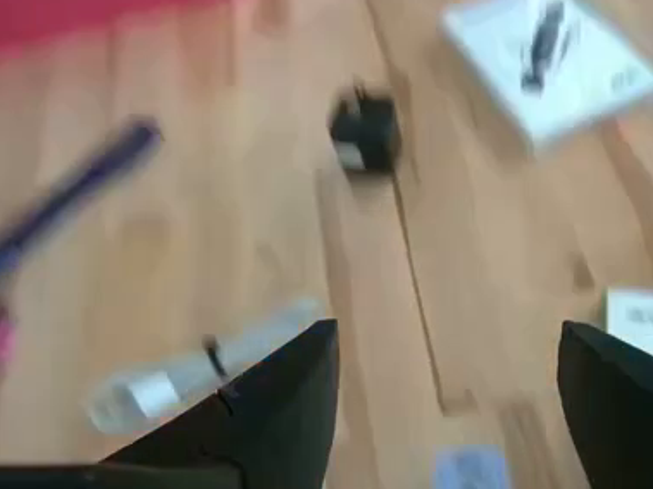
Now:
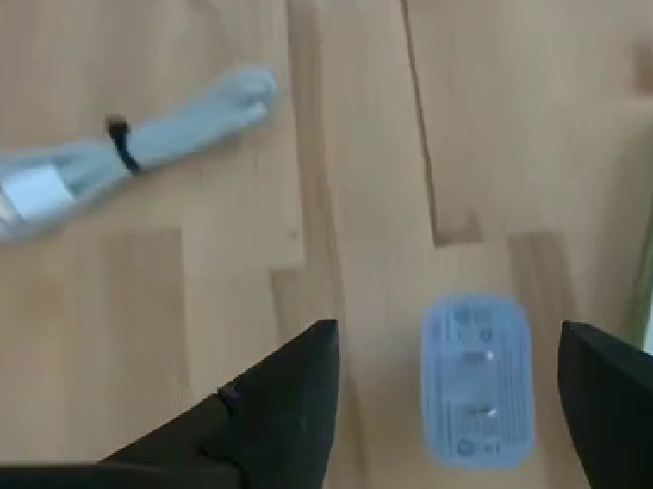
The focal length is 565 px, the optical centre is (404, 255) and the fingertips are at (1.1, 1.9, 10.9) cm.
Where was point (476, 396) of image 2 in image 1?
out of view
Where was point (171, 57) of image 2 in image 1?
[244, 291]
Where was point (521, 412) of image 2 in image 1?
out of view
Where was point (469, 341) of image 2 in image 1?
[465, 480]
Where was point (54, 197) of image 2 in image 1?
[167, 399]
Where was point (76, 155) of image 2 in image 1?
[181, 366]
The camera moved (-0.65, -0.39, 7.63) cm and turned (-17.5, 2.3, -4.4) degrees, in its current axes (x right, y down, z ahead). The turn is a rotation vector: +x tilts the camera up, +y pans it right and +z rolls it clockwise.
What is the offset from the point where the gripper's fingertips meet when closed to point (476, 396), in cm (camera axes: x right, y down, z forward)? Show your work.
In image 1: out of view, so can't triangulate
Depth ~ 13.9 cm
Right of the camera = (x - centre x) * depth / focal length = (476 - 404) * 13.9 / 565 = 1.8 cm
Down from the camera = (y - centre y) * depth / focal length = (396 - 255) * 13.9 / 565 = 3.5 cm
Offset = (right, down, depth) - fingertips = (1.8, 3.5, 13.9) - (1.1, 1.9, 10.9) = (0.7, 1.6, 3.0) cm
Between the fingers? no
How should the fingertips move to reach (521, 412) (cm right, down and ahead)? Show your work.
In image 1: out of view, so can't triangulate
Depth ~ 13.8 cm
Right of the camera = (x - centre x) * depth / focal length = (521 - 404) * 13.8 / 565 = 2.9 cm
Down from the camera = (y - centre y) * depth / focal length = (412 - 255) * 13.8 / 565 = 3.8 cm
Offset = (right, down, depth) - fingertips = (2.9, 3.8, 13.8) - (1.1, 1.9, 10.9) = (1.8, 1.9, 2.9) cm
Between the fingers? no
